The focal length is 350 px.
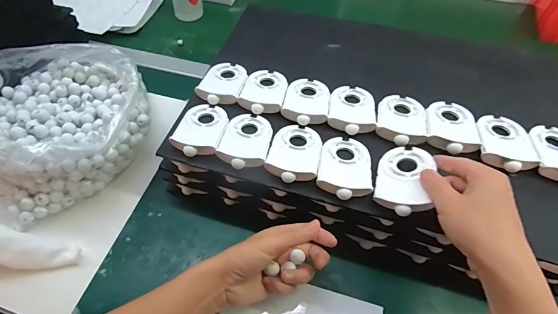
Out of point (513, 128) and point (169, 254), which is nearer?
point (169, 254)

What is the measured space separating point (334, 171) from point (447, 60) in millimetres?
289

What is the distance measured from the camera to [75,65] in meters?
0.503

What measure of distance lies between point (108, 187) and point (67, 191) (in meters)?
0.057

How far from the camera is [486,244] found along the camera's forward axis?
288mm

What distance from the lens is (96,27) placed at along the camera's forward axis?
667 millimetres

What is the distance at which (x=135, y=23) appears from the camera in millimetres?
706

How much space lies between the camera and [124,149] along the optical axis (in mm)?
441

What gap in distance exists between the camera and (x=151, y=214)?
0.446 metres

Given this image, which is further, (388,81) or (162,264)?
(388,81)

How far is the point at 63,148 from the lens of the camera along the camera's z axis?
37.3 centimetres

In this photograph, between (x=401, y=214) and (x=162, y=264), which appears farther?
(x=162, y=264)

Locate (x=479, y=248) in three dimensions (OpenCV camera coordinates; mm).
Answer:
(158, 74, 291)

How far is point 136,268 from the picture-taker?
1.305ft

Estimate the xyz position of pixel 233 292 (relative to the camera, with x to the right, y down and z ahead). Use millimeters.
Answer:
(-47, 138, 345)

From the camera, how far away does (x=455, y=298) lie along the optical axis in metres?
0.413

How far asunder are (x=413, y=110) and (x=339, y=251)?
20.3 centimetres

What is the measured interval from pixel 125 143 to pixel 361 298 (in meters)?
0.351

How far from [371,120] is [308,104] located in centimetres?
8.3

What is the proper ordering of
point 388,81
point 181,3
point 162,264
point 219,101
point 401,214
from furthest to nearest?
point 181,3 → point 388,81 → point 219,101 → point 162,264 → point 401,214

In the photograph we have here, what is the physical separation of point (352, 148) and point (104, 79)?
0.370 m

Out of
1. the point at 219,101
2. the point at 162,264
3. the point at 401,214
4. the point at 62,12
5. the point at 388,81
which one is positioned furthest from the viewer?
the point at 62,12

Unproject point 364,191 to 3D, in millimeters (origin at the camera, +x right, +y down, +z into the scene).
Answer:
(90, 38, 382)
